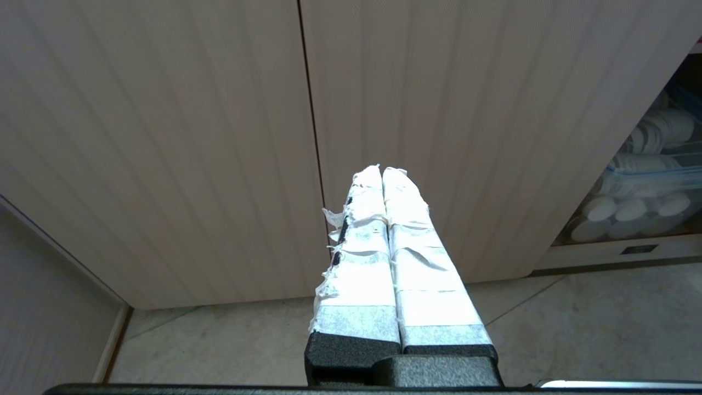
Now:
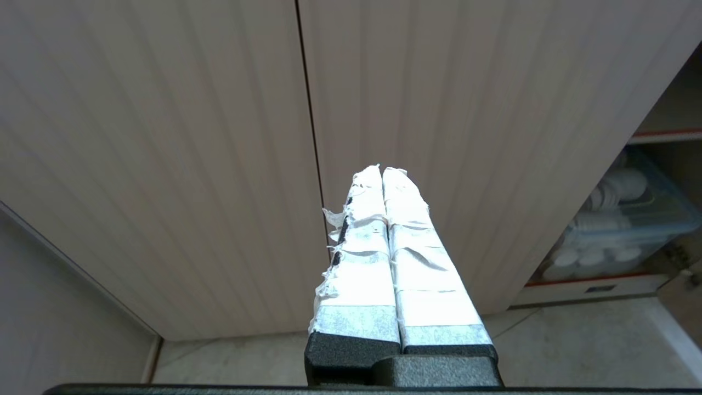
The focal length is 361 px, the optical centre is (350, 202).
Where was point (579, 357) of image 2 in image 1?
[615, 329]
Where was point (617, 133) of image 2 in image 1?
out of view
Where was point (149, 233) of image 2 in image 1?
[88, 145]
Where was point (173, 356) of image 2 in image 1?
[143, 327]
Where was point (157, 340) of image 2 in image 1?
[125, 309]
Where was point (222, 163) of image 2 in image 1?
[169, 19]
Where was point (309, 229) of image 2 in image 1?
[294, 143]
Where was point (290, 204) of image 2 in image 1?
[269, 100]
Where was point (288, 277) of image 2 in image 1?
[272, 220]
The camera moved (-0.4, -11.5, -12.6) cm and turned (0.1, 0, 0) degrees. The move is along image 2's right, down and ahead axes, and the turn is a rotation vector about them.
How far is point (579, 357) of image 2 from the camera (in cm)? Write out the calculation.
In image 1: (615, 329)
Lens distortion: small
Corrected for the turn = (615, 329) rotated by (-0.1, 0, 0) degrees = (615, 330)
Disparity in x = 615 - 579 = 36 px
Pixels from centre = 615 - 350 = 265 px
Depth = (focal length * move right - pixels from centre * move ahead) / disparity = (361 * (-0.4) - 265 * (-12.6)) / 36 = (-144.4 - (-3339)) / 36 = 3194.6 / 36 = 88.7 cm
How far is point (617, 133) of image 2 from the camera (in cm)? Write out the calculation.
In image 1: out of view, so can't triangulate
Depth ~ 46.6 cm
